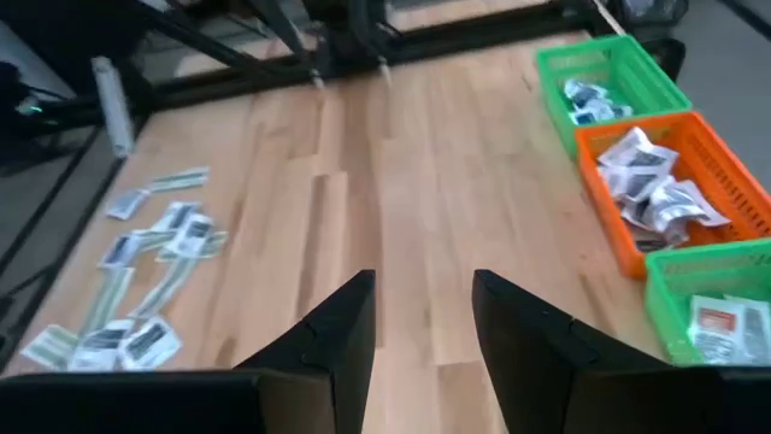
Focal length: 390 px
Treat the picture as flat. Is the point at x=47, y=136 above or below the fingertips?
The point at x=47, y=136 appears above the fingertips in the picture.
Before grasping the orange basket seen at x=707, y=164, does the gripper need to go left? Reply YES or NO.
NO.
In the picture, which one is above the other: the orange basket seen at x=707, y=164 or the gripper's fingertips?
The orange basket seen at x=707, y=164 appears above the gripper's fingertips in the picture.
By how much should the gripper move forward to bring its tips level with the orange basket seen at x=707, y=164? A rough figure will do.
Close to 0.25 metres.
